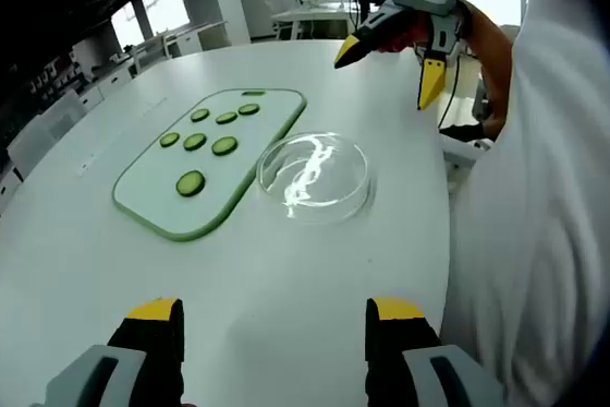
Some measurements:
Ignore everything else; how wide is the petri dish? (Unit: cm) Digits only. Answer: 11.0
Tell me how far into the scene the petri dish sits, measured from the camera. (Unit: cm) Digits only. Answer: 22.8
